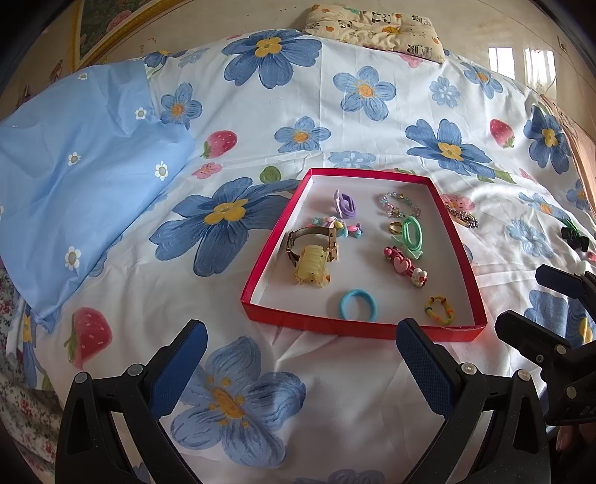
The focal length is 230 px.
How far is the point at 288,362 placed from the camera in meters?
0.162

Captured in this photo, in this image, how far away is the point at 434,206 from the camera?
0.296m

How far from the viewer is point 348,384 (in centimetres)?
14.2

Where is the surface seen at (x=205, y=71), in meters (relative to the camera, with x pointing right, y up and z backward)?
(-0.284, 0.540, -0.470)

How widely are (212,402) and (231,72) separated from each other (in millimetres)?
727

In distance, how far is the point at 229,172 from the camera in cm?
51.4

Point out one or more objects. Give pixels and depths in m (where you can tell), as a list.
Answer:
- shallow red tray [268,253]: 0.240 m
- light blue pillow [75,178]
- sparkly bracelet [464,218]
- green clip [411,234]
- watch [313,238]: 0.279 m
- blue ring [357,305]

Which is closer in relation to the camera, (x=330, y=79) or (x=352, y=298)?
(x=352, y=298)

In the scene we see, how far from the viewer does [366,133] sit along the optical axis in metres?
0.546

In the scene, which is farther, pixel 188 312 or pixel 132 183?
pixel 132 183

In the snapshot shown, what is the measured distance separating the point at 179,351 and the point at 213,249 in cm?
25.7

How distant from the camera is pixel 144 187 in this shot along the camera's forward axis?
432 millimetres

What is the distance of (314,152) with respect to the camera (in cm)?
51.6

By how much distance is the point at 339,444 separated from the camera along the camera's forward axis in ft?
0.382

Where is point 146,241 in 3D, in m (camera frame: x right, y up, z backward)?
(-0.268, 0.024, -0.333)

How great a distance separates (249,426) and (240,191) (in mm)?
404

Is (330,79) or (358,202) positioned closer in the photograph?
(358,202)

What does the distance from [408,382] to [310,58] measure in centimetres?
69.3
